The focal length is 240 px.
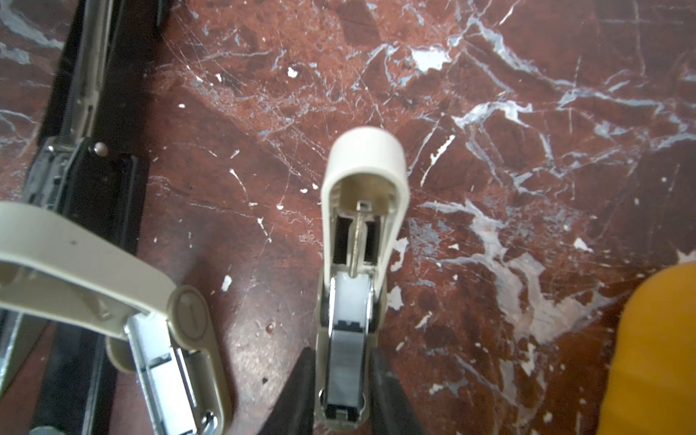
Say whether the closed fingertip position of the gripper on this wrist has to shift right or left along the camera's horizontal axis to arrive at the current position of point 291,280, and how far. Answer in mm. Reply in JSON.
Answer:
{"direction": "left", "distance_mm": 22}

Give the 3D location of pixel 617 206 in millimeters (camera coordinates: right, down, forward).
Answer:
(139, -6, 122)

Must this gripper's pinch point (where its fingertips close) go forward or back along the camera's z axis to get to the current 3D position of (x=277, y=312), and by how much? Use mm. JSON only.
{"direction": "forward", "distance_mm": 25}

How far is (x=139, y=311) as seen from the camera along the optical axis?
101mm

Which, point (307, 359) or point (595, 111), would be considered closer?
point (307, 359)

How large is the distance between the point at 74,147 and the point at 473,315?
19.6 centimetres

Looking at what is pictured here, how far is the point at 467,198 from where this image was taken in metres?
0.125

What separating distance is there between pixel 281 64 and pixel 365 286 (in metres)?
0.125

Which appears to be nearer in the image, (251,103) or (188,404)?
(188,404)

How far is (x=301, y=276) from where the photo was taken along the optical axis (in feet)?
0.399

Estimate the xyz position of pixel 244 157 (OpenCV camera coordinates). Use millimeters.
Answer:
(-51, -31, 133)

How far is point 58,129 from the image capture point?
0.112 m

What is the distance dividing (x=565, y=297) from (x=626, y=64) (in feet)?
0.412

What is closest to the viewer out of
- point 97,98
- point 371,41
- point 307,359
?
point 307,359

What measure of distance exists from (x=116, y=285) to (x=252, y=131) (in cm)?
8.9

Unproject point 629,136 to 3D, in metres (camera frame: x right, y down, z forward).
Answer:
(0.151, -0.041, 0.128)

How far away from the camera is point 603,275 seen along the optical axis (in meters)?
0.117

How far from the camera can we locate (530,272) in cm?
11.9

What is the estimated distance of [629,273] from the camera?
0.117m

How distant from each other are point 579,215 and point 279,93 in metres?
0.167

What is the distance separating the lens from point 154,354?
0.100 meters

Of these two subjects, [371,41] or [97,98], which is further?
[371,41]

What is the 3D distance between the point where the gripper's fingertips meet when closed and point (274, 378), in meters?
0.040

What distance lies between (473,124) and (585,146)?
5.8 centimetres

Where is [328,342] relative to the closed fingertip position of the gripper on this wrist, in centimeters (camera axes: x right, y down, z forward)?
(-0.3, -0.5, 0.3)

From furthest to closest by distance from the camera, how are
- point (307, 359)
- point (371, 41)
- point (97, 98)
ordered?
point (371, 41)
point (97, 98)
point (307, 359)

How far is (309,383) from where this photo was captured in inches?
2.98
